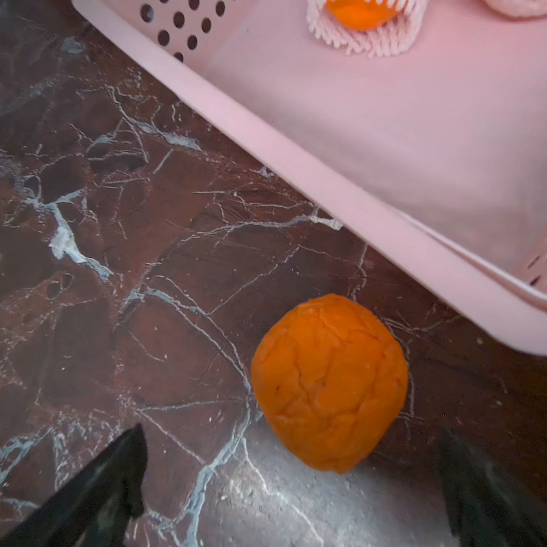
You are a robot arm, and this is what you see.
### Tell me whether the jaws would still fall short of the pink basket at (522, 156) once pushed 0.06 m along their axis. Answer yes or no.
yes

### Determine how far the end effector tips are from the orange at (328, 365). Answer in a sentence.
Right now, the orange at (328, 365) is 0.027 m from the gripper tips.

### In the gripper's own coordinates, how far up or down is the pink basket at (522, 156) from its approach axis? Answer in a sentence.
The up/down move of the end effector in its own frame that lines it up with the pink basket at (522, 156) is 0.065 m up.

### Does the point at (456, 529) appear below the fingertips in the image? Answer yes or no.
Yes.

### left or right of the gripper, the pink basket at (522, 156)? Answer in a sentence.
With respect to the fingers, the pink basket at (522, 156) is located on the right.

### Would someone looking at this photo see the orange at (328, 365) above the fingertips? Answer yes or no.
Yes.

